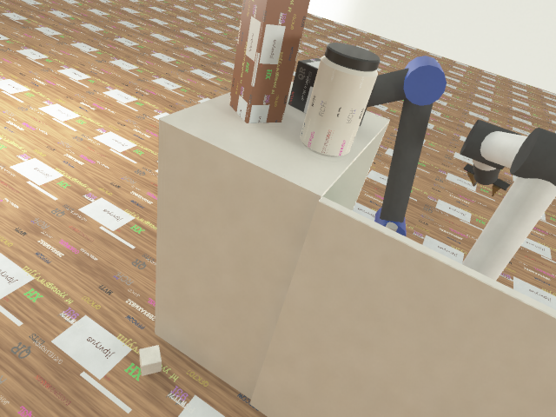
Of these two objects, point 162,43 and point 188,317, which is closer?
point 188,317

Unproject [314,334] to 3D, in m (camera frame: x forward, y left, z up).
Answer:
(0.583, -0.056, -0.197)

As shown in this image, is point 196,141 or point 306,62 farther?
point 306,62

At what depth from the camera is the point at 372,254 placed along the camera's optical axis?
464 mm

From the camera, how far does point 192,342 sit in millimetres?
802

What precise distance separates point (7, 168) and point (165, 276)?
0.868m

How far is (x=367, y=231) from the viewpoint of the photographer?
45.2cm

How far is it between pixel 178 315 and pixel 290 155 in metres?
0.443

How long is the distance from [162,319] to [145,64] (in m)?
1.869

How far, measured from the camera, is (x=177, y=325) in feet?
2.619

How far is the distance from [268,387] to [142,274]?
0.475m

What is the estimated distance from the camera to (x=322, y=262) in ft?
1.671

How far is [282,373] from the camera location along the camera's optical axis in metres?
0.673

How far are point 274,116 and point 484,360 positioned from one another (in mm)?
456

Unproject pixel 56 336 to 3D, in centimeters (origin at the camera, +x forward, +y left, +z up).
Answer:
(81.3, 48.3, -28.0)

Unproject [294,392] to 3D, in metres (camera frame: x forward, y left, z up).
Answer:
(0.682, -0.029, -0.336)

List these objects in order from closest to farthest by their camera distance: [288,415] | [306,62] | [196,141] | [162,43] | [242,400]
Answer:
1. [196,141]
2. [306,62]
3. [288,415]
4. [242,400]
5. [162,43]

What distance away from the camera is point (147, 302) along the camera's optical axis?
0.928 m

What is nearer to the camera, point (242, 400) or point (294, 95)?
point (294, 95)

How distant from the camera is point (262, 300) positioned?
625 millimetres

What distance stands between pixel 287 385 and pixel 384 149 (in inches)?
60.37

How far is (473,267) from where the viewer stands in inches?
32.25

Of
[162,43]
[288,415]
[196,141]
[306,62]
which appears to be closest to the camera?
[196,141]
